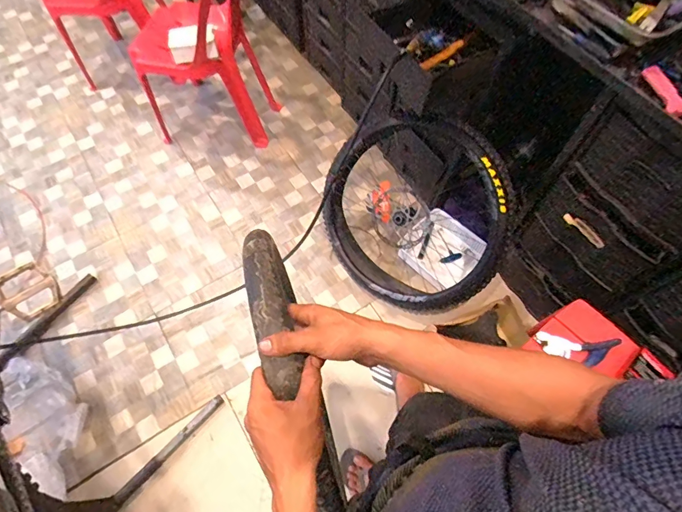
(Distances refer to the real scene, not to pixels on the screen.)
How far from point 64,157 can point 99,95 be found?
386 millimetres

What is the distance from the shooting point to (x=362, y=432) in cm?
134.2

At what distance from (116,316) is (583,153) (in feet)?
5.09

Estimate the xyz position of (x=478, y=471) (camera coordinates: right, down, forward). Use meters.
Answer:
(0.120, 0.188, 0.364)

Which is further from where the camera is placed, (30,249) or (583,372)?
(30,249)

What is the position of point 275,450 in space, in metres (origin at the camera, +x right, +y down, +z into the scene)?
(-0.064, 0.191, 0.405)

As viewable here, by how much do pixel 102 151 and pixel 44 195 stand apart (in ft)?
1.00

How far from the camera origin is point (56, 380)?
1.36 meters

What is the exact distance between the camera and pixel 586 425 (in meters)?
0.41

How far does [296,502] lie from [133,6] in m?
2.09

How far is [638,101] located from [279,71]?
1627 mm

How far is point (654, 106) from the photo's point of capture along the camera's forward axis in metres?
0.81

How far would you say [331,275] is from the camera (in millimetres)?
1601

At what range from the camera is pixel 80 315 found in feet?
4.91

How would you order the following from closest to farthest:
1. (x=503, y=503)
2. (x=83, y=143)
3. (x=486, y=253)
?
(x=503, y=503), (x=486, y=253), (x=83, y=143)

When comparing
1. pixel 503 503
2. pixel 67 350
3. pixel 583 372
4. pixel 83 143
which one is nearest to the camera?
pixel 503 503

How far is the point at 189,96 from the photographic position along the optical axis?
2.01 metres

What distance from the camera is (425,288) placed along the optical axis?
1.49m

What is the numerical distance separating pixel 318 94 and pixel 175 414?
1.50 metres

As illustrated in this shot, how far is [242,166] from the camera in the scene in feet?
5.96

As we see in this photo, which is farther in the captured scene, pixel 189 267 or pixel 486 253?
pixel 189 267

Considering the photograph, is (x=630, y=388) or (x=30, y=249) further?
(x=30, y=249)

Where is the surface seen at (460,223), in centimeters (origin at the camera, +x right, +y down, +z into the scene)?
(44.5, -12.1, 155.4)
